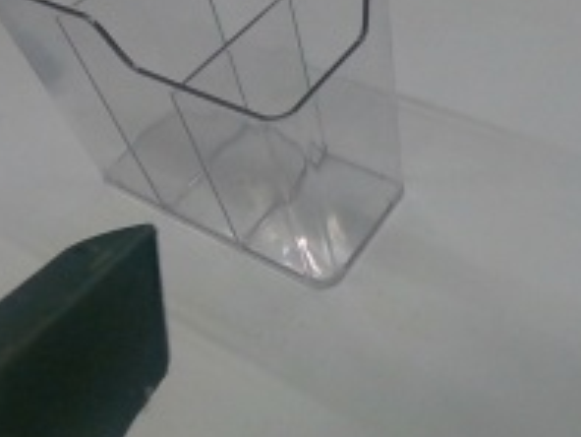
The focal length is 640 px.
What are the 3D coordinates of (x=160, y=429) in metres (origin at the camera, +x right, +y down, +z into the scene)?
(-0.041, 0.068, 0.215)

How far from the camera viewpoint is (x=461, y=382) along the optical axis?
20.3 centimetres

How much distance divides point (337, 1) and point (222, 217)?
8.8 centimetres

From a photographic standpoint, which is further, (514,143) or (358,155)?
(514,143)

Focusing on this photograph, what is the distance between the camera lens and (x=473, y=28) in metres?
0.316

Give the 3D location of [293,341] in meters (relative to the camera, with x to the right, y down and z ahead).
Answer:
(0.002, 0.043, 0.225)

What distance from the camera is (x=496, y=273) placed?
0.225 meters

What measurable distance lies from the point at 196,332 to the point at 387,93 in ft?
0.354

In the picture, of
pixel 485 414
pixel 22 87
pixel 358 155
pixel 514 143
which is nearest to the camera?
pixel 485 414

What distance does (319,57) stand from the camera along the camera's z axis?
223 millimetres

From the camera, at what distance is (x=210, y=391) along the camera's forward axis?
22.0cm

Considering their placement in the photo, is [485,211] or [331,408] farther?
[485,211]

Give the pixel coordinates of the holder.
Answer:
(204, 81)

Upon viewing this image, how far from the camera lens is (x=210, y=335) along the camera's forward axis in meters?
0.234

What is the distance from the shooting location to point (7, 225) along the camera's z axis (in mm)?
289

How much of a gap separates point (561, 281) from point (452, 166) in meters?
0.068

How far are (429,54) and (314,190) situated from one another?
0.141 metres

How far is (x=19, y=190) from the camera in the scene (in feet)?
0.990
